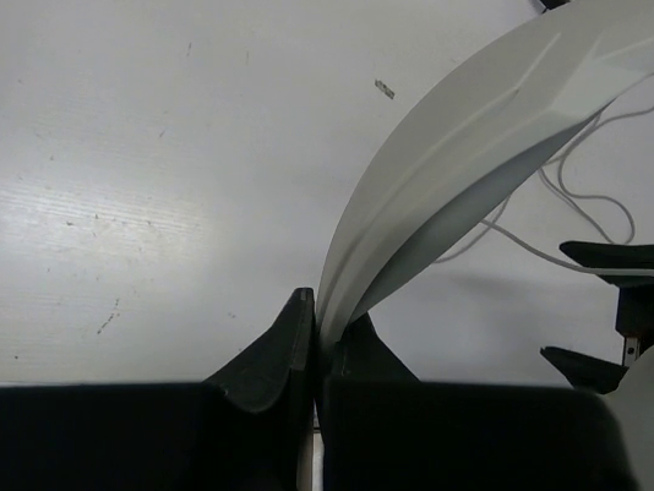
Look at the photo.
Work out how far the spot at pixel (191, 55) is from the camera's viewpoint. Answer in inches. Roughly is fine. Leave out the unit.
22

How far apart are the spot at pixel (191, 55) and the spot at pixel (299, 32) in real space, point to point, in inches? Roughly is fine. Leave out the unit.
5

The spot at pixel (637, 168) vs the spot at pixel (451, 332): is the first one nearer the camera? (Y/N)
N

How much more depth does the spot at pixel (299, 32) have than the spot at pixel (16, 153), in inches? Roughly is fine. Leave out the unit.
4

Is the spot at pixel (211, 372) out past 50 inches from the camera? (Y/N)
N

